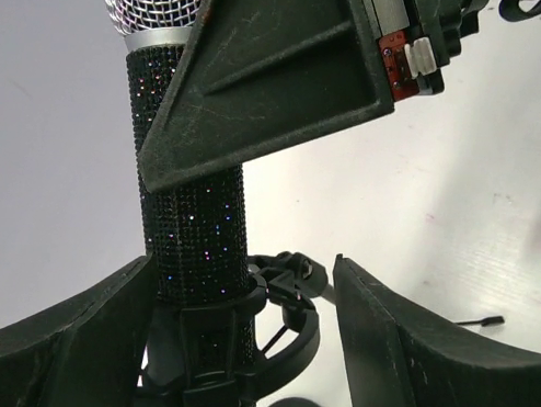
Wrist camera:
the black glittery handle at 190,221 camera depth ... 15 cm
the clip at 206,352 camera depth ... 15 cm
the point at 207,381 camera depth ... 15 cm
